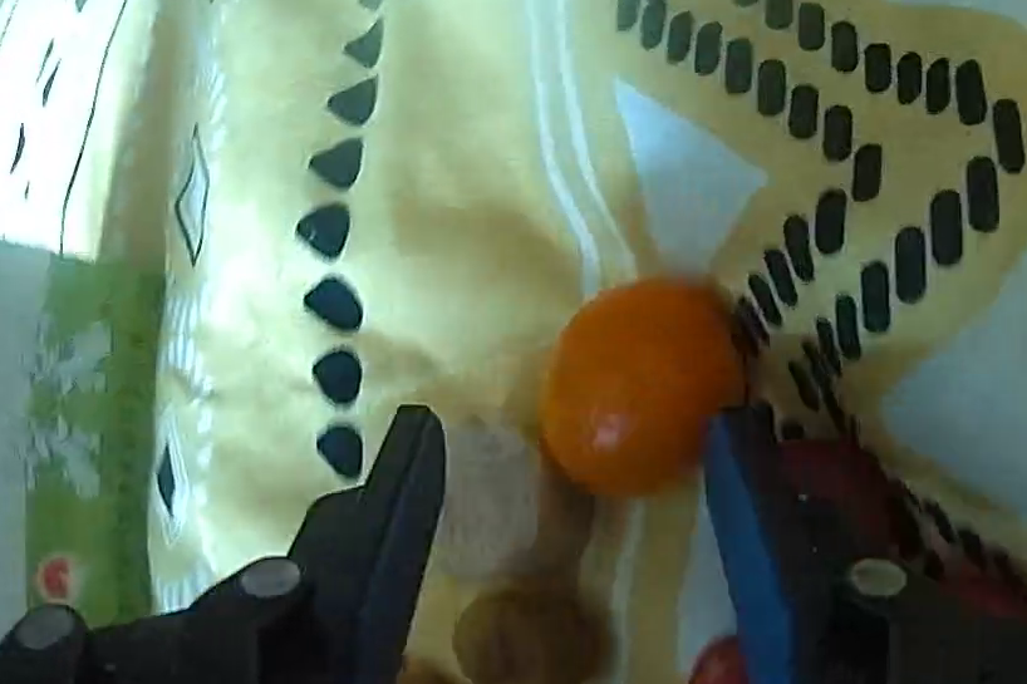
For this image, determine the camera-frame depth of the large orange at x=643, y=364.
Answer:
12 cm
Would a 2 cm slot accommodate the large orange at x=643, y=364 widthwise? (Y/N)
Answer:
N
